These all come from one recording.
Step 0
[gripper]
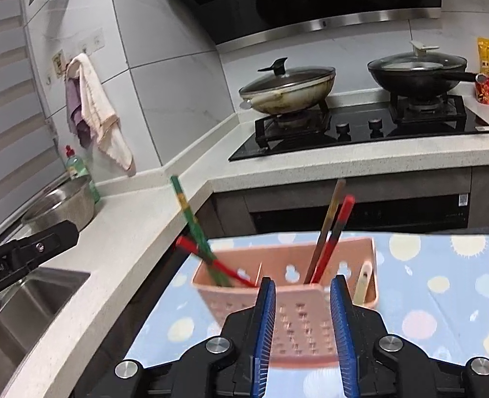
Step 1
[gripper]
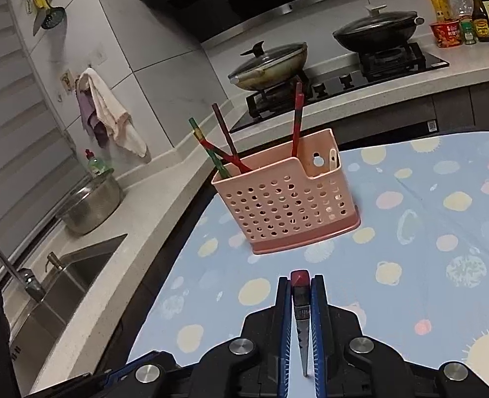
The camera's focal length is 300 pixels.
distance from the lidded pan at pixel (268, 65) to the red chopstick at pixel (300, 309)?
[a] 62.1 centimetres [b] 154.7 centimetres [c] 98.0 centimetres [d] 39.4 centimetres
[c]
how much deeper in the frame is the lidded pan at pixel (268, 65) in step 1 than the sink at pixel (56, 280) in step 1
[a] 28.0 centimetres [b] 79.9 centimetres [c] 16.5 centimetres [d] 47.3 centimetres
[c]
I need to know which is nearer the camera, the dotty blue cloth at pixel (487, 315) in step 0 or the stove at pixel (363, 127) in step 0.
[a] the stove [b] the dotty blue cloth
[b]
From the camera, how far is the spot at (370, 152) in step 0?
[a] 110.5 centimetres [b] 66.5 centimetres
[b]
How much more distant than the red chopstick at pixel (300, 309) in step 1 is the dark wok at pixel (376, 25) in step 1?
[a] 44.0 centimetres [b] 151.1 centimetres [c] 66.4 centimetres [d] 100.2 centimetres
[c]
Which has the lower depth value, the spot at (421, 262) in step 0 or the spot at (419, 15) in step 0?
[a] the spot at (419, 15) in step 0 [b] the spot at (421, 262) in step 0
[b]
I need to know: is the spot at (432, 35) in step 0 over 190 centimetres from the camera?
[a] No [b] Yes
[a]
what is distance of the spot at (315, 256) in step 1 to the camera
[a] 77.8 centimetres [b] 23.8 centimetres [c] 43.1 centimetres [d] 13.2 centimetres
[c]
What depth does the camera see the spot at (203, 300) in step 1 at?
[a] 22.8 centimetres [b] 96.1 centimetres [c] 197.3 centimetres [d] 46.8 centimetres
[d]
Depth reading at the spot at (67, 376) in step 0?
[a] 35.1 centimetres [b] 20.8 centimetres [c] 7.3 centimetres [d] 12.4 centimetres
[a]
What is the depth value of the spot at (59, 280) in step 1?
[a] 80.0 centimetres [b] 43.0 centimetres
[a]
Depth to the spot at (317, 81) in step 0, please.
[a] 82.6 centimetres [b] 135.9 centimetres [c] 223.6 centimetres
[a]
